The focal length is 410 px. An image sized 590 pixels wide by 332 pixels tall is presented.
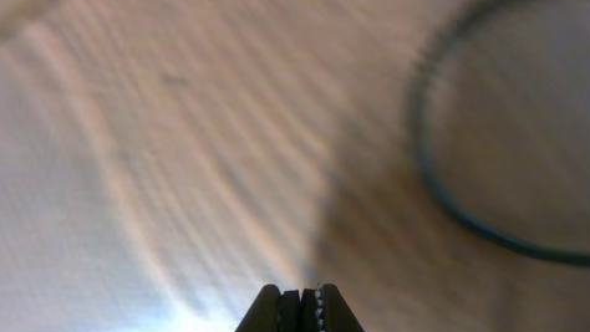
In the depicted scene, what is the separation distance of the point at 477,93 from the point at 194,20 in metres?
0.117

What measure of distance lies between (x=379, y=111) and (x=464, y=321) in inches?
3.21

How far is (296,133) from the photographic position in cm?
15.6

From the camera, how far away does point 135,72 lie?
0.166m

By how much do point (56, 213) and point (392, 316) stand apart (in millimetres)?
133

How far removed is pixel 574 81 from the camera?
0.151 metres

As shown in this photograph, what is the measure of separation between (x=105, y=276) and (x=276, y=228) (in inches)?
2.65

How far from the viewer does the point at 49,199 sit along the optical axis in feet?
0.523

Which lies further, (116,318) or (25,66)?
(25,66)

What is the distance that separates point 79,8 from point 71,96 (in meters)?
0.040

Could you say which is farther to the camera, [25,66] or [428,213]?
[25,66]

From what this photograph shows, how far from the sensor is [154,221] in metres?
0.154

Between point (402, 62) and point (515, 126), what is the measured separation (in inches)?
1.92

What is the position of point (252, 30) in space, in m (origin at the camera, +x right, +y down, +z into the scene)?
(-0.017, -0.055, 0.165)

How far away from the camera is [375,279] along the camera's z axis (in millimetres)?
144

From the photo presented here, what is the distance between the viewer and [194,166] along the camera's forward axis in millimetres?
157

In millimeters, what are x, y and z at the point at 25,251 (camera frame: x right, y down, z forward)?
(-104, 33, 157)

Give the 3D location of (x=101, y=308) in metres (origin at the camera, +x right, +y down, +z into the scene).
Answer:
(-0.072, 0.053, 0.150)

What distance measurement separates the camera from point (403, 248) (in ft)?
0.477

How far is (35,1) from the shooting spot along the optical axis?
172mm

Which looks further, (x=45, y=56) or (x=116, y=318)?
(x=45, y=56)
